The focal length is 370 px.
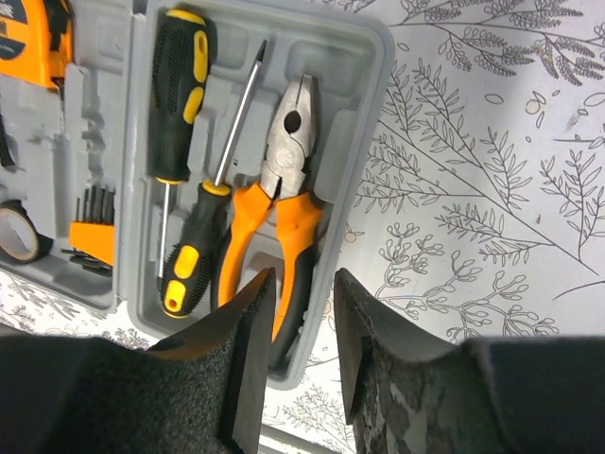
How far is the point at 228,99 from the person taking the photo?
0.185 meters

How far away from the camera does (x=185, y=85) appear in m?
0.180

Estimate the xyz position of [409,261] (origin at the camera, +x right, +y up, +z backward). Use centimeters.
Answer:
(5.6, -1.6, -19.8)

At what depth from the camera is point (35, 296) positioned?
0.296 metres

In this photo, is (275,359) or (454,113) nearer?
(454,113)

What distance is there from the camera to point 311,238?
0.189 meters

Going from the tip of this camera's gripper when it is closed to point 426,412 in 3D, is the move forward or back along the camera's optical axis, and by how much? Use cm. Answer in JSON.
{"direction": "back", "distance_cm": 10.4}

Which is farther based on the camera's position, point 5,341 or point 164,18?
point 164,18

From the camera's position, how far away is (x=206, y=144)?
191mm

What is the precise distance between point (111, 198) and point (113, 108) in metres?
0.056

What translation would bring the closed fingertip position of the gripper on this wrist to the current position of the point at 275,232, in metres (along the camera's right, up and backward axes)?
(-0.015, 0.018, -0.047)

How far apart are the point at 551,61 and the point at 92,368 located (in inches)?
7.60

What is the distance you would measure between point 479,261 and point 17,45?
0.887ft

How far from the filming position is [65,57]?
0.208 meters

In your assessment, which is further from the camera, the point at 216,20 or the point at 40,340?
the point at 216,20

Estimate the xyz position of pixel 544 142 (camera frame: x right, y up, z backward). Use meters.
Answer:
(0.107, 0.040, -0.165)

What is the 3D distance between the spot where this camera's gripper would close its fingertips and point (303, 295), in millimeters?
48

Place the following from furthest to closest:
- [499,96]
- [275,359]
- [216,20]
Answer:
[275,359] → [216,20] → [499,96]

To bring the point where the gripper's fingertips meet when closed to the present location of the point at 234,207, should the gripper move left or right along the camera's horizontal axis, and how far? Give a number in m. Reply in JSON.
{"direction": "left", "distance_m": 0.037}

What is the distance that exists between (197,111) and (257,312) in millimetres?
132

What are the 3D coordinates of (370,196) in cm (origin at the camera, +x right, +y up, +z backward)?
(3.4, 1.8, -19.5)

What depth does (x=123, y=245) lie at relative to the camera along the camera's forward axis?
0.231 meters

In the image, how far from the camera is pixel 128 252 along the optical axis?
23.2cm

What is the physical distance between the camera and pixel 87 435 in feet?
0.100

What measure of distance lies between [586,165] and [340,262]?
124mm

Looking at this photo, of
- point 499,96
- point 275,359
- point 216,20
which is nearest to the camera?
point 499,96

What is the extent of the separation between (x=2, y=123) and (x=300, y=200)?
8.58 inches
